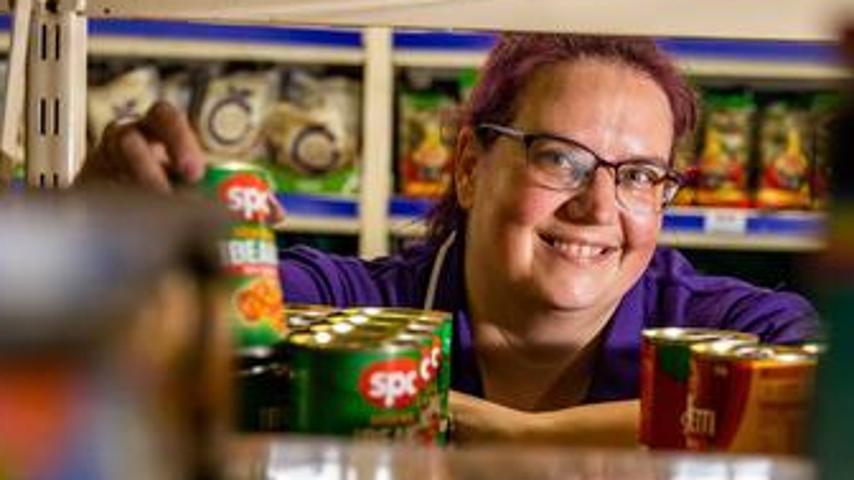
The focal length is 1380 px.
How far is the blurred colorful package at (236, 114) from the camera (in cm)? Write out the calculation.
Opposite edges: (238, 67), (239, 161)
Real span ≈ 24.3 cm
Apparent span = sqrt((239 - 238)^2 + (161 - 67)^2) = 94 px
Depth = focal length * real span / apparent span = 1380 * 24.3 / 94 = 356.7 cm
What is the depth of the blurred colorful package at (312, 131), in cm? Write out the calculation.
Opposite edges: (312, 68), (312, 194)
Real span ≈ 32.5 cm
Apparent span = 194 - 68 = 126 px
Depth = focal length * real span / apparent span = 1380 * 32.5 / 126 = 356.0 cm
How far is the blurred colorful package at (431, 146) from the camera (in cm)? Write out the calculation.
Opposite edges: (431, 80), (424, 198)
Real span ≈ 30.3 cm
Apparent span = sqrt((431 - 424)^2 + (198 - 80)^2) = 118 px
Depth = focal length * real span / apparent span = 1380 * 30.3 / 118 = 354.4 cm
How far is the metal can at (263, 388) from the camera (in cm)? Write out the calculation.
Opposite edges: (261, 348), (265, 433)
Real span ≈ 7.3 cm
Apparent span = sqrt((265 - 261)^2 + (433 - 348)^2) = 85 px
Depth = focal length * real span / apparent span = 1380 * 7.3 / 85 = 118.5 cm
